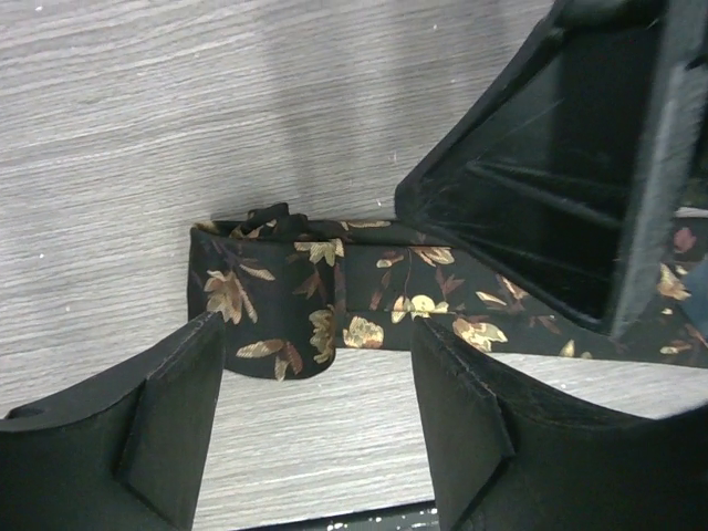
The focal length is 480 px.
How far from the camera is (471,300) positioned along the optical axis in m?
0.243

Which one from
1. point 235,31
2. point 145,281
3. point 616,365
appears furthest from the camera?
point 616,365

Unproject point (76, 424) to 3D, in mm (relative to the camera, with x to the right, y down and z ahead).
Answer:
(-37, 21, 61)

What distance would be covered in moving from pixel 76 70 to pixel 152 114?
0.131 feet

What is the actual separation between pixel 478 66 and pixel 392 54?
0.136 feet

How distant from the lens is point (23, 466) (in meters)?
0.049

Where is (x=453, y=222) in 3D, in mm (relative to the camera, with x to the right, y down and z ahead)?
(28, -12, 141)

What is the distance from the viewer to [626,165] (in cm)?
9.8

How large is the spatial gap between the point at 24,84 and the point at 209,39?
9.2 cm

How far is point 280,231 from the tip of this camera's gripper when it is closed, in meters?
0.055

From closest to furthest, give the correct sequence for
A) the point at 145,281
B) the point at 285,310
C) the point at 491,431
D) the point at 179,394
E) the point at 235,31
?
the point at 491,431, the point at 179,394, the point at 285,310, the point at 235,31, the point at 145,281

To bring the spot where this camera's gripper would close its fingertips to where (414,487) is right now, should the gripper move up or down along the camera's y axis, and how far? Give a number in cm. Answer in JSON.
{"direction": "down", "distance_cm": 10.9}

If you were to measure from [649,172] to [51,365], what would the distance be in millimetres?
278

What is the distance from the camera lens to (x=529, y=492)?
0.219 feet

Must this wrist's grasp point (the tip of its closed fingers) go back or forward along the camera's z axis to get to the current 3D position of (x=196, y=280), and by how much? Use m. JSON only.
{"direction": "forward", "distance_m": 0.054}

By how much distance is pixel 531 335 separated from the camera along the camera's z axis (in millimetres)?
255

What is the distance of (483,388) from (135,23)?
22.4 cm

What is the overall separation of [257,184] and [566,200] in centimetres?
15.9

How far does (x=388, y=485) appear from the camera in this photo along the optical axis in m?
0.275

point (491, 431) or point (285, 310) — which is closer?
point (491, 431)

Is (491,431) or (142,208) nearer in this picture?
(491,431)

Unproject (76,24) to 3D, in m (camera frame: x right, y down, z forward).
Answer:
(-0.129, -0.112, 0.213)

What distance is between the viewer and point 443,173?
13.7cm

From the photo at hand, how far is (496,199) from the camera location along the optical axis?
12.6 centimetres

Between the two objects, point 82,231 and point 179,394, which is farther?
point 82,231

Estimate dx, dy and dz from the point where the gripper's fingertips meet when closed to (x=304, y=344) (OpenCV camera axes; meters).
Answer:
(-0.007, 0.011, 0.032)

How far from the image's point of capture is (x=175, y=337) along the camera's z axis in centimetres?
11.5
